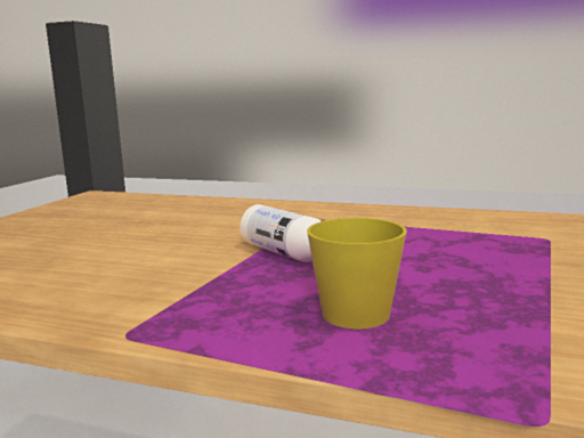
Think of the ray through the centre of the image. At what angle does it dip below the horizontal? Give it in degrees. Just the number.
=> 14
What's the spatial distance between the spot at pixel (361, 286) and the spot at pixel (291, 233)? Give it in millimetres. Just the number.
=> 193
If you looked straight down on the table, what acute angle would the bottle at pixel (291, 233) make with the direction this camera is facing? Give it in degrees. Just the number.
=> 41
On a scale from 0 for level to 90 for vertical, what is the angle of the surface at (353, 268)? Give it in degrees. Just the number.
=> 81
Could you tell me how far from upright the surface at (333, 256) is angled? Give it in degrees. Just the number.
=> 9
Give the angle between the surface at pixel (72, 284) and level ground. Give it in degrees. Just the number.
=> 0
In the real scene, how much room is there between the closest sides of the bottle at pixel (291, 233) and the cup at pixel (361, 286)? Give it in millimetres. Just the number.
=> 73
